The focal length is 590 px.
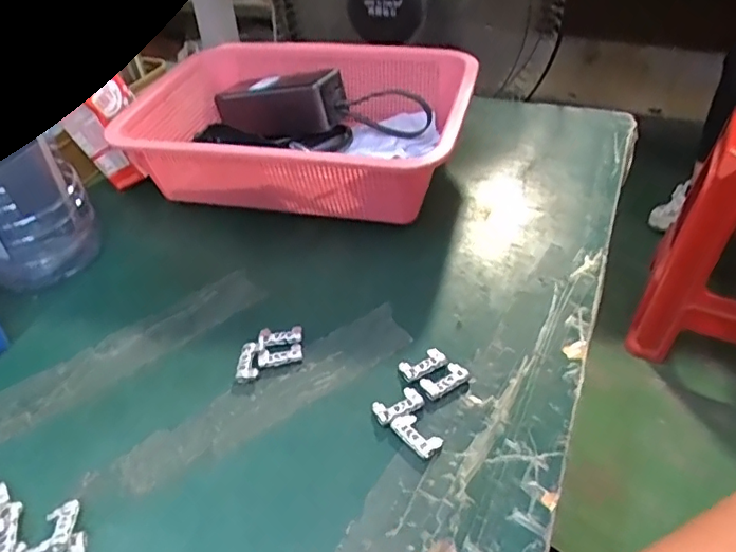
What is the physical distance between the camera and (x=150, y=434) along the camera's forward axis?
371 millimetres

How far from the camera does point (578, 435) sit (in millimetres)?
1139

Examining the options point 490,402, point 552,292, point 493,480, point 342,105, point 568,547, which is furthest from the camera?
point 568,547

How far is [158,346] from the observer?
0.426m

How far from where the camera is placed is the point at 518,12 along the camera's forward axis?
62.1cm

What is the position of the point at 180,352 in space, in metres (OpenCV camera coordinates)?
(-0.133, 0.054, 0.421)

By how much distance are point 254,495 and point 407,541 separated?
0.090 m

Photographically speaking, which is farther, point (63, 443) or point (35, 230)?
point (35, 230)

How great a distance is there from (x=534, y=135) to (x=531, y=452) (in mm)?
361

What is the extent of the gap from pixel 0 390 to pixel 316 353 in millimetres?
219

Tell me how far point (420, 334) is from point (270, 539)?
0.168m

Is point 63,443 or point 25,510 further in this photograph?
point 63,443

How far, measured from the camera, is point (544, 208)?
0.503 metres

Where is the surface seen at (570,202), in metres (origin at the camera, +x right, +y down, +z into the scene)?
(0.176, -0.064, 0.515)

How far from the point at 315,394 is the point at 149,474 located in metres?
0.109

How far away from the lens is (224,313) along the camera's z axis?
44.9cm

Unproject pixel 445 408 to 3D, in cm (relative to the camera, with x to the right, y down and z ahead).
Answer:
(4.8, 8.2, 36.9)

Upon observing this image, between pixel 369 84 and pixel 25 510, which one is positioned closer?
pixel 25 510

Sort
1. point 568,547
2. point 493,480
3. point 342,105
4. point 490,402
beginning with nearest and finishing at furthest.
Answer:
point 493,480 < point 490,402 < point 342,105 < point 568,547

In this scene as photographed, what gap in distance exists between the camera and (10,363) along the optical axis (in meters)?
0.427

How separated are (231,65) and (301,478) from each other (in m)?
0.458

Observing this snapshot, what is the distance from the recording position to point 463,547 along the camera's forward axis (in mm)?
304

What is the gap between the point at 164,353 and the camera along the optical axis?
1.383 feet
